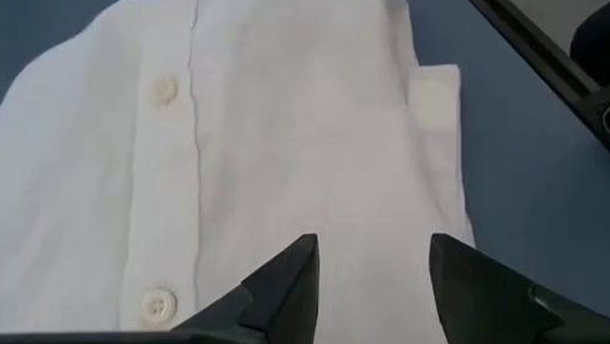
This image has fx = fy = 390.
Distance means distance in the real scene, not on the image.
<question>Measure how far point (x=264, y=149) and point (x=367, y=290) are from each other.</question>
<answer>Approx. 3.1 inches</answer>
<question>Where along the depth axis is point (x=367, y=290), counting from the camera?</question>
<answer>Approx. 5.9 inches</answer>
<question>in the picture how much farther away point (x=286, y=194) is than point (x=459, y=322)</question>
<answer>Approx. 3.6 inches</answer>
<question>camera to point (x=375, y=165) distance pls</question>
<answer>Approx. 6.7 inches</answer>
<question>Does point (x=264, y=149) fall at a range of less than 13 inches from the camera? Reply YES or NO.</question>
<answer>YES</answer>
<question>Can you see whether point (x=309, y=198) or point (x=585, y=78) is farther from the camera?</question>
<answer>Point (x=585, y=78)</answer>
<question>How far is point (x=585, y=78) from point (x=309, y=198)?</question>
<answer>Approx. 6.4 inches</answer>
